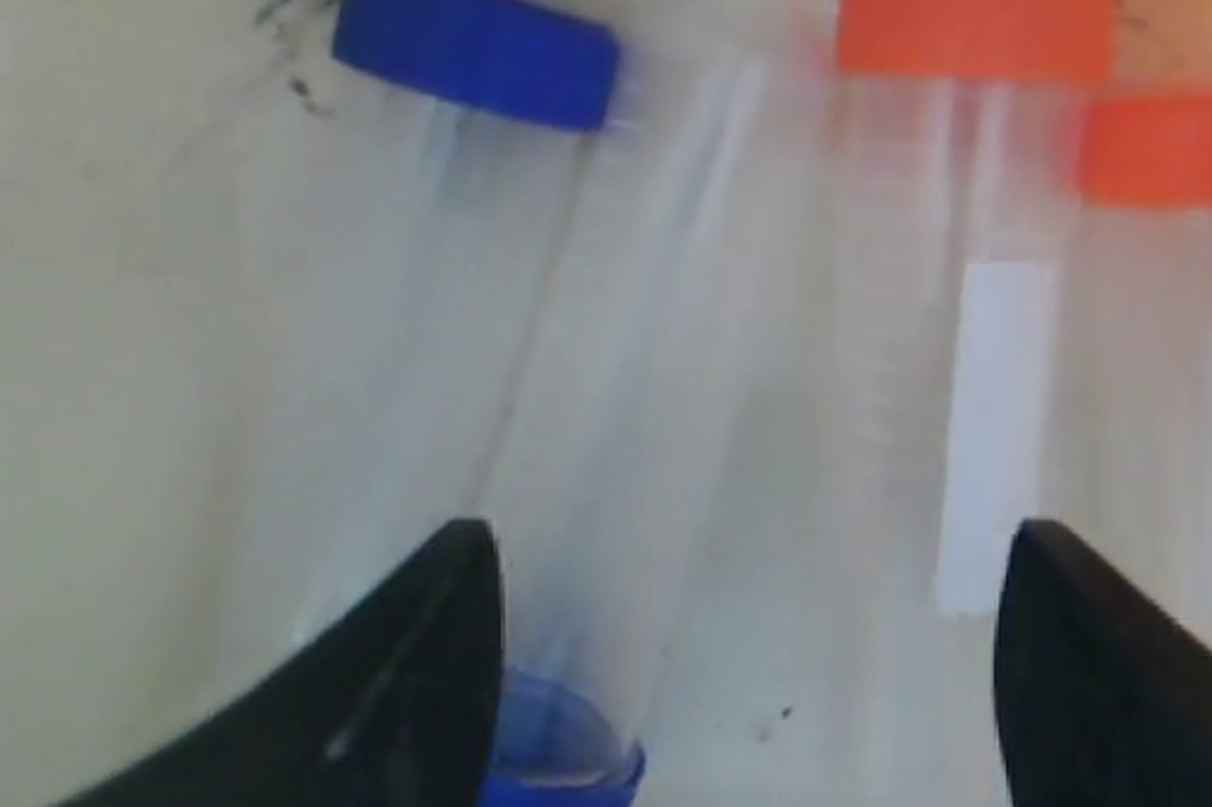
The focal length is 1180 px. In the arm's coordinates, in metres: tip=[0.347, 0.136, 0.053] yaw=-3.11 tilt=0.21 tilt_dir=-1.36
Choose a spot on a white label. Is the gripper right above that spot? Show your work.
White label: at (1002, 360)
Spot straight below the gripper: (767, 451)
Gap right in the picture ≈ 0.034 m
Gap up in the picture ≈ 0.016 m
Picture right, in the arm's axes = (cos(yaw), sin(yaw)) = (cos(-3.11), sin(-3.11)) = (-1.000, -0.032)
Picture up, in the arm's axes = (-sin(yaw), cos(yaw)) = (0.032, -1.000)
Move = gap right × picture right + gap up × picture up = 0.034 × (-1.000, -0.032) + 0.016 × (0.032, -1.000) = (-0.033, -0.017) m
New position = tip + move = (0.347, 0.136) + (-0.033, -0.017) = (0.314, 0.119) m
Length of the move = √((-0.033)² + (-0.017)²) = 0.037 m
Lined up (within 0.02 m)? 0.037 ≥ 0.02, so no
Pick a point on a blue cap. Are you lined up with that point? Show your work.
Blue cap: at (456, 41)
Spot straight below the gripper: (767, 451)
Gap right in the picture ≈ -0.039 m
Gap up in the picture ≈ 0.057 m
Picture right, in the arm's axes = (cos(yaw), sin(yaw)) = (cos(-3.11), sin(-3.11)) = (-1.000, -0.032)
Picture up, in the arm's axes = (-sin(yaw), cos(yaw)) = (0.032, -1.000)
Move = gap right × picture right + gap up × picture up = -0.039 × (-1.000, -0.032) + 0.057 × (0.032, -1.000) = (0.041, -0.056) m
New position = tip + move = (0.347, 0.136) + (0.041, -0.056) = (0.388, 0.080) m
Length of the move = √(0.041² + (-0.056)²) = 0.069 m
Lined up (within 0.02 m)? 0.069 ≥ 0.02, so no
